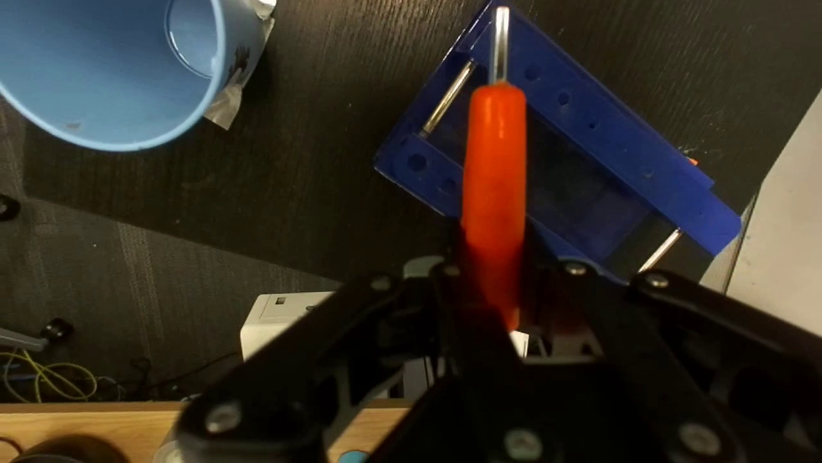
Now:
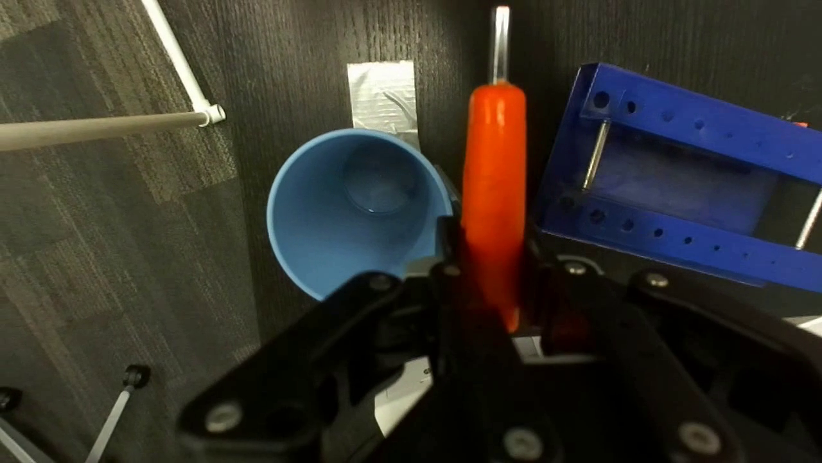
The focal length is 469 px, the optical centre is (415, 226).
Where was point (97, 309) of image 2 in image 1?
out of view
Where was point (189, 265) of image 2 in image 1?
hidden
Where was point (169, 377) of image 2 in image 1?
[41, 220]
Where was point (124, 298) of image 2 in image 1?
[15, 120]
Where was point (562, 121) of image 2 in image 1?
[447, 55]
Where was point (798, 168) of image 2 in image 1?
[654, 194]
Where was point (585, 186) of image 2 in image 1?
[426, 129]
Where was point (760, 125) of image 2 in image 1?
[630, 127]
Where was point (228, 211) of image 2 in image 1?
hidden
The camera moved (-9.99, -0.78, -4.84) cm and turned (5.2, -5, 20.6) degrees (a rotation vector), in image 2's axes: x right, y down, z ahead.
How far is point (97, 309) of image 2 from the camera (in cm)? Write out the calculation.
In image 1: out of view, so can't triangulate
Depth by eye ~ 137.1 cm
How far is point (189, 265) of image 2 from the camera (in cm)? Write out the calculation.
In image 1: hidden, so can't triangulate
Depth by eye ~ 135.2 cm
